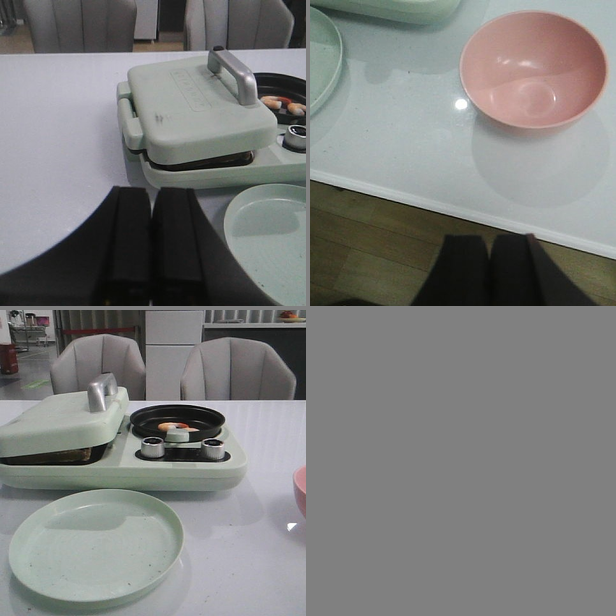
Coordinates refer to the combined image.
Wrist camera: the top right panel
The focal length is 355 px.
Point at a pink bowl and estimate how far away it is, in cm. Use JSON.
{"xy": [534, 69], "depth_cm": 38.5}
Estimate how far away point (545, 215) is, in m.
0.327
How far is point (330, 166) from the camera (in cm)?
35.5
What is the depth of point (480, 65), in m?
0.364
